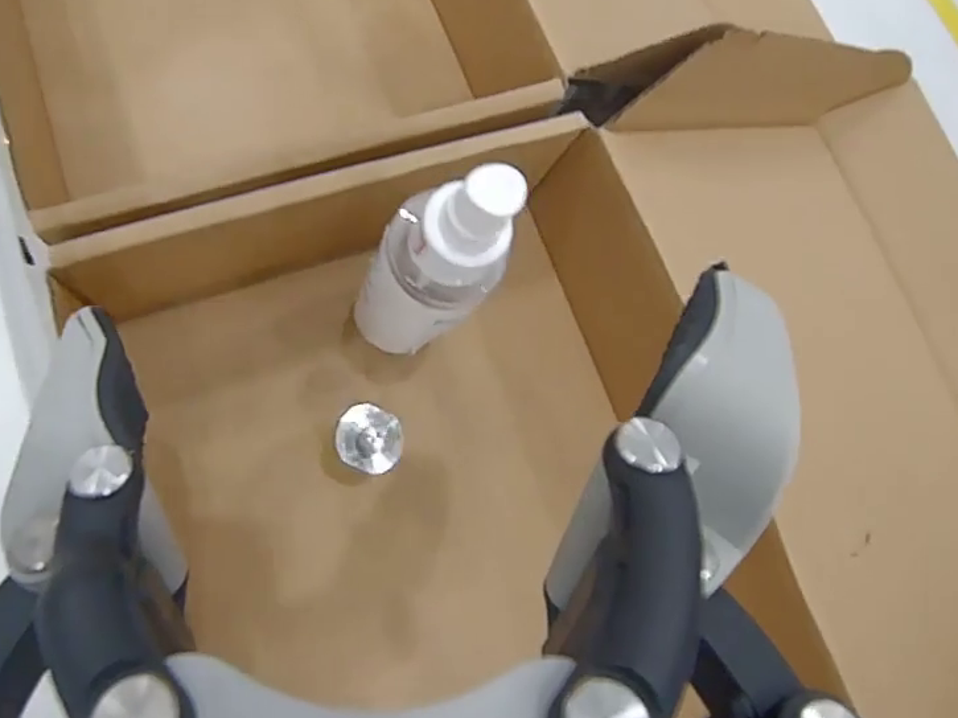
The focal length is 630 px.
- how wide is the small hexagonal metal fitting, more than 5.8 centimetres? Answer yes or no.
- no
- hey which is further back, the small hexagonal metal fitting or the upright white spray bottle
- the small hexagonal metal fitting
